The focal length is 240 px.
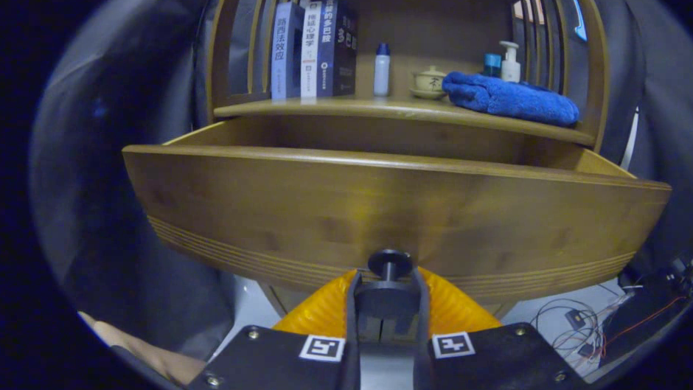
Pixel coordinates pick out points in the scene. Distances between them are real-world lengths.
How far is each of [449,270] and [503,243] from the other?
0.05m

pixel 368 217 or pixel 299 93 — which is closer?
pixel 368 217

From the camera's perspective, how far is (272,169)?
149 mm

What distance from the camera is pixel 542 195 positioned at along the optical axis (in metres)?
0.12

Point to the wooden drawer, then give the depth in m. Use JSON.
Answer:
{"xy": [383, 203], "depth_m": 0.142}

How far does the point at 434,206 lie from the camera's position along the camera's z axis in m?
0.14

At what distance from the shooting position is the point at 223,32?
24.0 cm

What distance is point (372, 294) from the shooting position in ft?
0.40

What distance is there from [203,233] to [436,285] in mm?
202

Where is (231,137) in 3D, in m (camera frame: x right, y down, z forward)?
(-0.172, -0.091, 0.315)

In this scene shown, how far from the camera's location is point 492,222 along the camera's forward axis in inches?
5.20

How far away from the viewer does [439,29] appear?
42.6cm

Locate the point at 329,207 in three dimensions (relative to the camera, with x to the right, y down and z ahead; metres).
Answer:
(-0.011, 0.009, 0.152)

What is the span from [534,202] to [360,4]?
66.3 centimetres

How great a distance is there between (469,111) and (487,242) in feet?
0.67

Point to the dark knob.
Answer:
[389,262]

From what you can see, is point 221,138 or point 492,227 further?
point 221,138

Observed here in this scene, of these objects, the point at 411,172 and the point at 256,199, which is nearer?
the point at 411,172

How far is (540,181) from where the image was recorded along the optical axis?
11.2 centimetres
